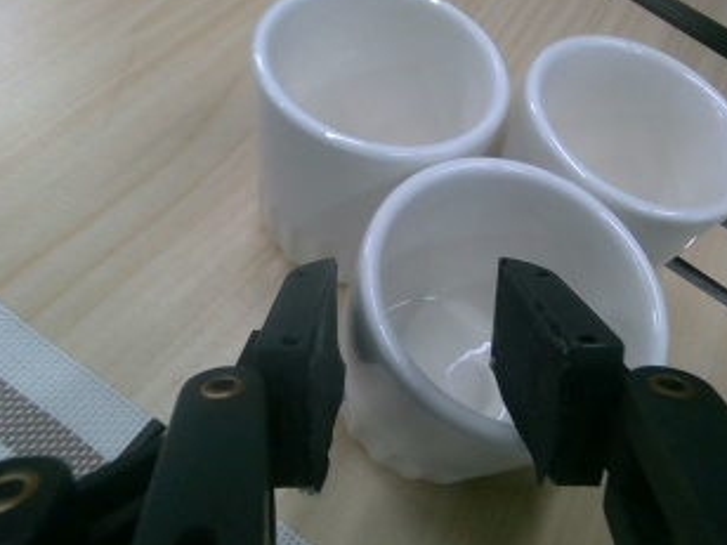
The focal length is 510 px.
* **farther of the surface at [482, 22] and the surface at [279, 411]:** surface at [482, 22]
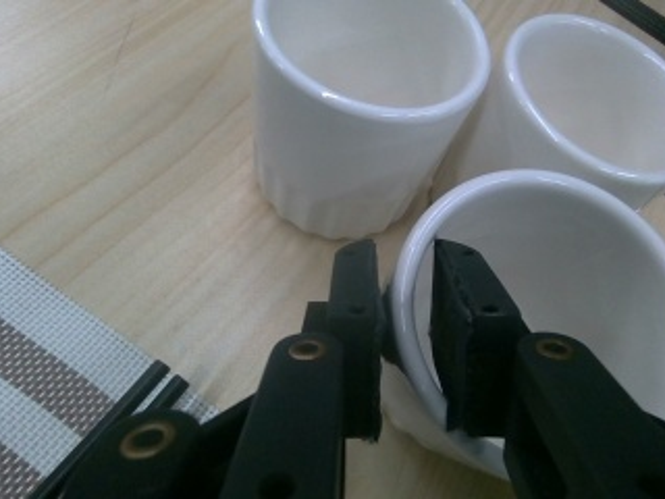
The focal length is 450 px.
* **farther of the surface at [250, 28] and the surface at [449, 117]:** surface at [250, 28]
